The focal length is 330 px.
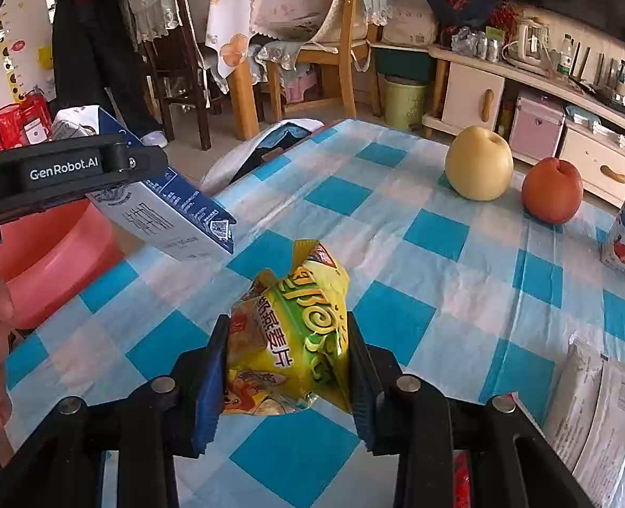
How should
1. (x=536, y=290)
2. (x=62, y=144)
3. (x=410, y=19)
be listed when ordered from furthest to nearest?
(x=410, y=19), (x=536, y=290), (x=62, y=144)

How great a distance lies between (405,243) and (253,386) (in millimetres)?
221

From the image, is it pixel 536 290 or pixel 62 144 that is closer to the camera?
pixel 62 144

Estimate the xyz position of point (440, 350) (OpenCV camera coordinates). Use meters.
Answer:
(0.090, 0.068, 0.208)

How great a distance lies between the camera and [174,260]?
10.80 inches

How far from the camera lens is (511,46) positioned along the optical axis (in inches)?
36.88

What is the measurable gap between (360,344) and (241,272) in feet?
0.601

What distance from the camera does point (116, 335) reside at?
21.5cm

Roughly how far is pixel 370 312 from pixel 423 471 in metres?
0.186

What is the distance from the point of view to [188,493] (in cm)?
13.9

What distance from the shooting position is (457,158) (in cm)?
30.7

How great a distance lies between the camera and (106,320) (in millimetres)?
224

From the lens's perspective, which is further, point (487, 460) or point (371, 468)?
point (371, 468)

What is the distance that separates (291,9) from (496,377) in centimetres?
148.9

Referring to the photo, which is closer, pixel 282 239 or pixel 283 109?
pixel 282 239

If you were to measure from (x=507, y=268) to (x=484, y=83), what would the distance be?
1181 mm

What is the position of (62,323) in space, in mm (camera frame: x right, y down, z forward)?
(-216, 64, 216)

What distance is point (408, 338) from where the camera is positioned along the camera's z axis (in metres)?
0.217

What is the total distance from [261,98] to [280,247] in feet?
4.960

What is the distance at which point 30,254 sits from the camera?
0.323m

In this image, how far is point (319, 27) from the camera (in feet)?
3.716

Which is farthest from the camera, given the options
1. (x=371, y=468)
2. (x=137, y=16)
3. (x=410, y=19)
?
(x=410, y=19)

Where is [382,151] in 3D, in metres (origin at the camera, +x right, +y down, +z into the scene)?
(0.094, -0.134, 0.408)
